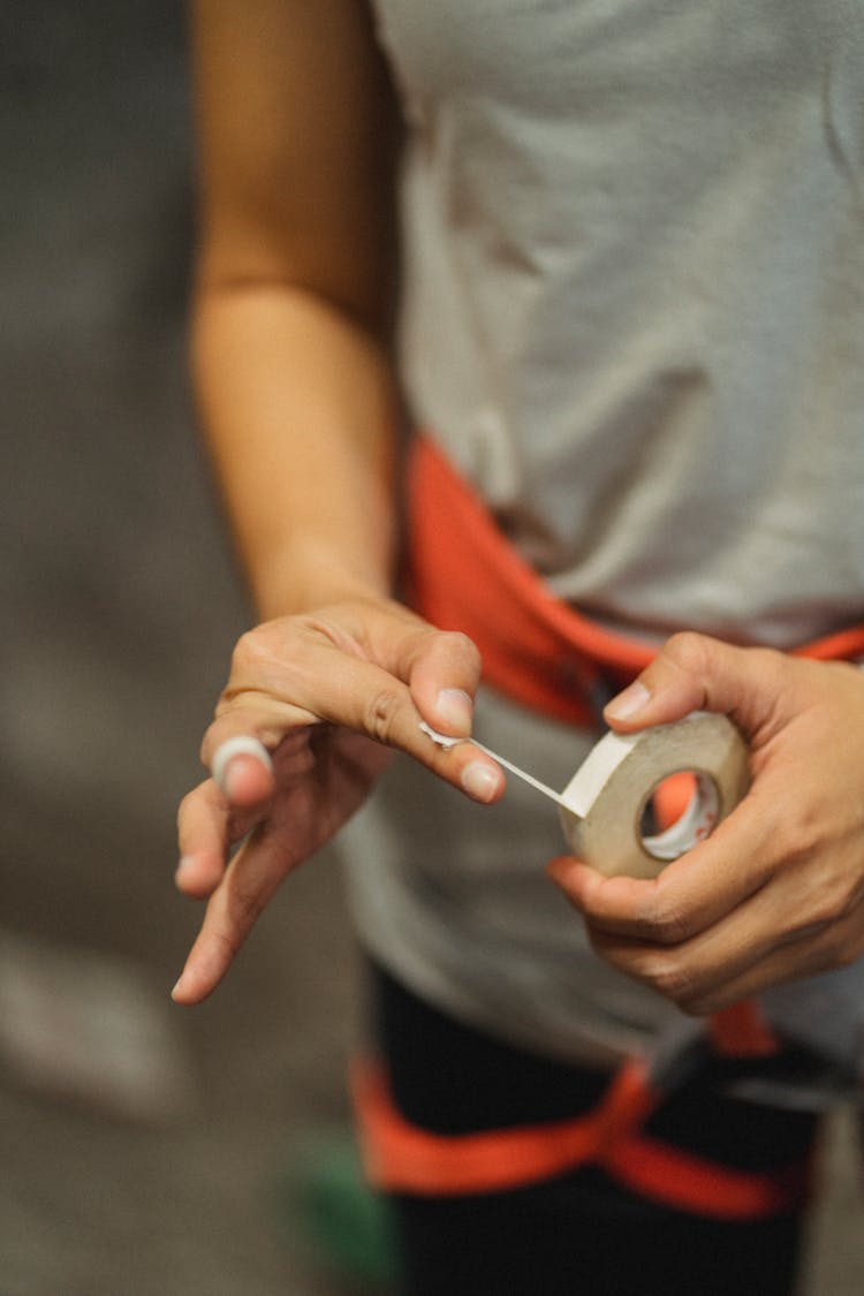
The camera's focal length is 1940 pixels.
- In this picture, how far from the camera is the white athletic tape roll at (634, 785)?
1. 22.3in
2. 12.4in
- 1
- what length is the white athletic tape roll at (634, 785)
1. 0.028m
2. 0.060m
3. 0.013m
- 2
